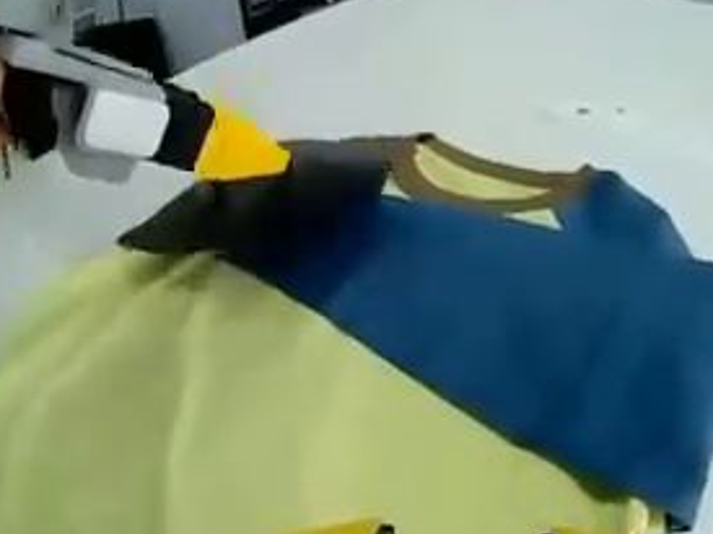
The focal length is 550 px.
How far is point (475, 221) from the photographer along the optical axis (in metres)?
0.295

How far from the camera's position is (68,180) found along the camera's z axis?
0.460 m

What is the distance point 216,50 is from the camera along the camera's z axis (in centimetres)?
210.0

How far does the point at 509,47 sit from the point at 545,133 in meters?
0.215

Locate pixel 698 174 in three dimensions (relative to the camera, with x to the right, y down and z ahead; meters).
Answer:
(0.230, -0.065, 0.316)

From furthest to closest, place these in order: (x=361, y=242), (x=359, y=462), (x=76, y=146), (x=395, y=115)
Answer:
(x=395, y=115)
(x=361, y=242)
(x=359, y=462)
(x=76, y=146)

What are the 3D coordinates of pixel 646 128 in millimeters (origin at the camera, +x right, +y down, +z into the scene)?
(222, -111, 373)

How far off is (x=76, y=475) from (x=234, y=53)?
1.914 ft

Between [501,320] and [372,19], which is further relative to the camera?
[372,19]

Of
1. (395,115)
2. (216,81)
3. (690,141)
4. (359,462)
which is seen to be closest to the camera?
(359,462)

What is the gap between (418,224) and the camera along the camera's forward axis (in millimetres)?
302

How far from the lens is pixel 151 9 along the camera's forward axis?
7.088 ft

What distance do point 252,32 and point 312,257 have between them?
198.6 centimetres

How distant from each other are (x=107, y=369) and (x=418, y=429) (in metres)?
0.163

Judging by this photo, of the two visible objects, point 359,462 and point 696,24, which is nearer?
point 359,462

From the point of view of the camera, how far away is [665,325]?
21.0cm

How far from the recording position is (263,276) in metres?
0.293

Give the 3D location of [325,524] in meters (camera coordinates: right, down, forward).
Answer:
(-0.014, 0.092, 0.182)

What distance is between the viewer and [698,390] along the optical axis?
179 millimetres

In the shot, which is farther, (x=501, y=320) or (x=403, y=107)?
(x=403, y=107)

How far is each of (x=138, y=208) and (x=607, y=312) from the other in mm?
326

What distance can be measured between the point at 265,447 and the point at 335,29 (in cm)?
60.7

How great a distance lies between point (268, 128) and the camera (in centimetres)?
45.3
